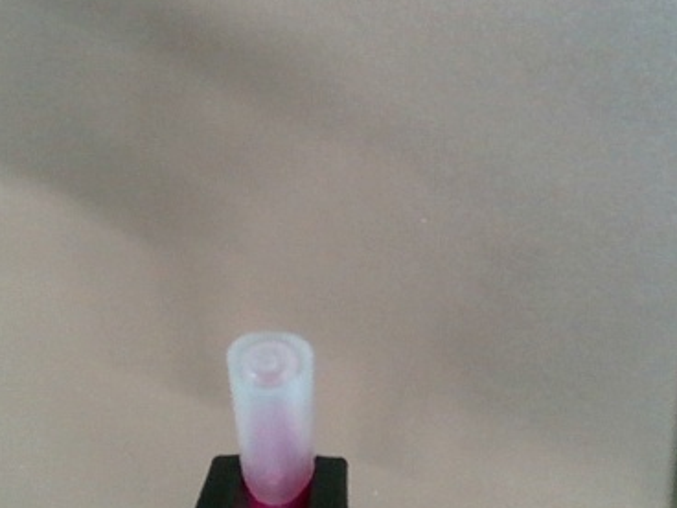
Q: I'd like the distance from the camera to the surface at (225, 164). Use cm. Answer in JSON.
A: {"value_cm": 21}
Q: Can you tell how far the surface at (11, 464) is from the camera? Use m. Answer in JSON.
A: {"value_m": 0.32}
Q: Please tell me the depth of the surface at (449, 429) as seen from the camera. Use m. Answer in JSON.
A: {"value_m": 0.28}
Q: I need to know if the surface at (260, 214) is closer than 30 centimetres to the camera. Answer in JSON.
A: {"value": true}
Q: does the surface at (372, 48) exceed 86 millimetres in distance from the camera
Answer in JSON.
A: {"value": true}
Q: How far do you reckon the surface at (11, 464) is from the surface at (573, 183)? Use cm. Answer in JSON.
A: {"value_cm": 27}
